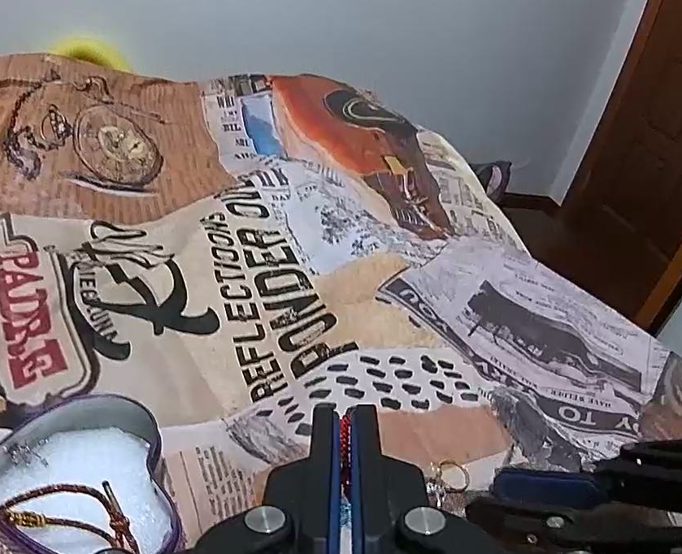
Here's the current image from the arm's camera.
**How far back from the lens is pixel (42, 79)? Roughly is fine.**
roughly 20 in

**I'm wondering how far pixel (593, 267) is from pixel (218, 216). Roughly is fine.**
roughly 78 in

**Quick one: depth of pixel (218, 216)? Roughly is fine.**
roughly 17 in

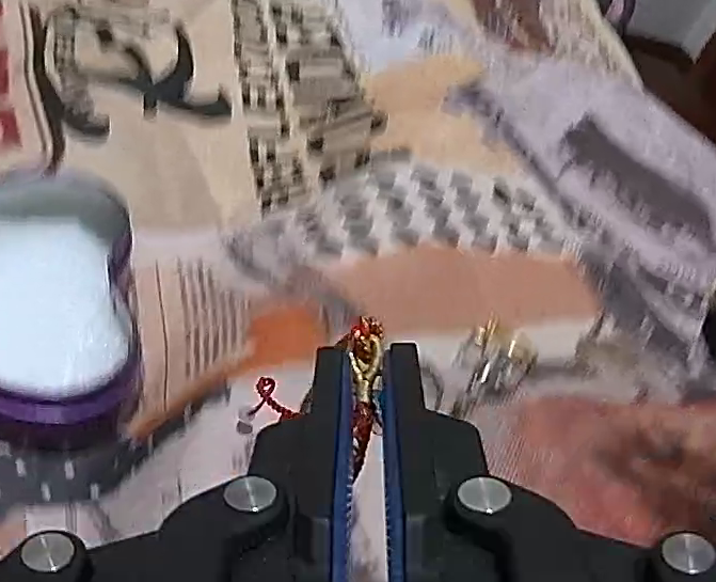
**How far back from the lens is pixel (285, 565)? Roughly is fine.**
roughly 3 in

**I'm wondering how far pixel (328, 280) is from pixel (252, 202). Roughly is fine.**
roughly 3 in

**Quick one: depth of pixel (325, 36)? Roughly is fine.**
roughly 15 in

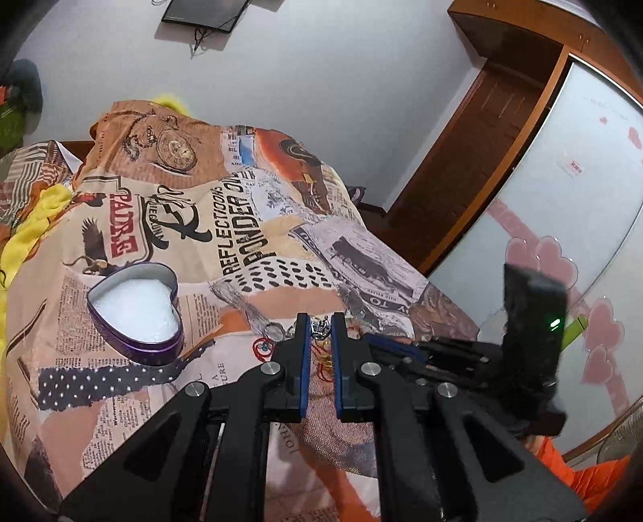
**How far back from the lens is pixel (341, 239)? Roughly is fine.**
roughly 18 in

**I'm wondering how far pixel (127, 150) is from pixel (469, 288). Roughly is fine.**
roughly 58 in

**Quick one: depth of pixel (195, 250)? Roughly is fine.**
roughly 11 in

